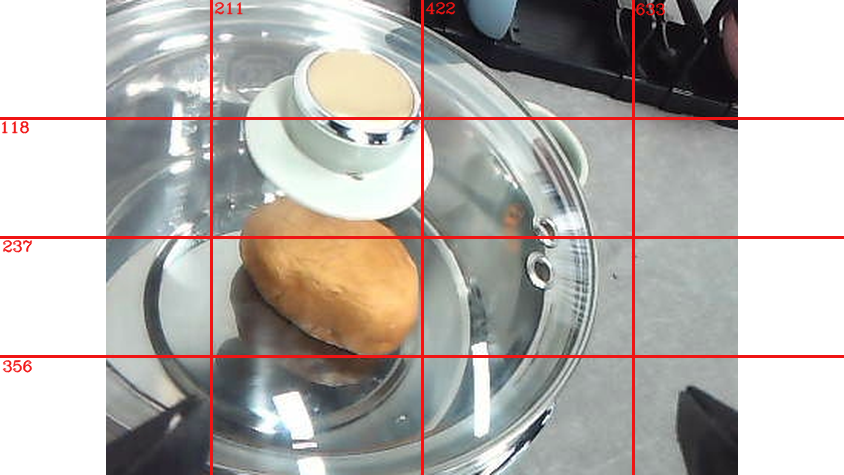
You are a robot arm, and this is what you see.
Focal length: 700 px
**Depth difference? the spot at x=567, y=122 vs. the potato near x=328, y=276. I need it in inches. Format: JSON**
{"answer_in": 10.9}

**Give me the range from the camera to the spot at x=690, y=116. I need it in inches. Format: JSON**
{"answer_in": 25.8}

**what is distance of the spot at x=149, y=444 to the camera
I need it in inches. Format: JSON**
{"answer_in": 4.1}

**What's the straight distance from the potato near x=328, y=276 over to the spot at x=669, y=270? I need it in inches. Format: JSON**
{"answer_in": 12.3}

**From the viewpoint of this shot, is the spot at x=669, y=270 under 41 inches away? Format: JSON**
{"answer": true}

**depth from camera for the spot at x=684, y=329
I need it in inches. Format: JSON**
{"answer_in": 19.6}

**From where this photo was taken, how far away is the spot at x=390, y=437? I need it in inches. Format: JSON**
{"answer_in": 13.3}

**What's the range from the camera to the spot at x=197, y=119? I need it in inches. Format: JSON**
{"answer_in": 13.4}

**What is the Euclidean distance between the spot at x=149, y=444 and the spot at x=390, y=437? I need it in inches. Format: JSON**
{"answer_in": 9.6}

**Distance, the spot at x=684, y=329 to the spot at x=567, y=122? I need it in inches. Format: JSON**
{"answer_in": 7.9}

